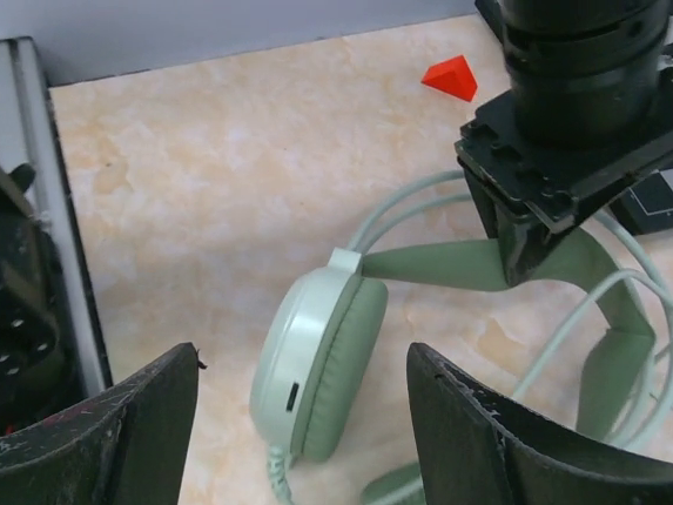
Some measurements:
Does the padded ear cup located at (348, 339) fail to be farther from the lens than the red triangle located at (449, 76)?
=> Yes
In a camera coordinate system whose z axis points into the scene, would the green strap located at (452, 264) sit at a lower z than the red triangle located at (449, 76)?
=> Yes
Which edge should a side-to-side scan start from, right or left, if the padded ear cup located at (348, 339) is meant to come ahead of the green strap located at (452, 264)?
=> Left
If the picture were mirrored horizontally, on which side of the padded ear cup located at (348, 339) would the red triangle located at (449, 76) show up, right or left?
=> Left
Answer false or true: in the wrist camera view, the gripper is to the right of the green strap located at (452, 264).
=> False
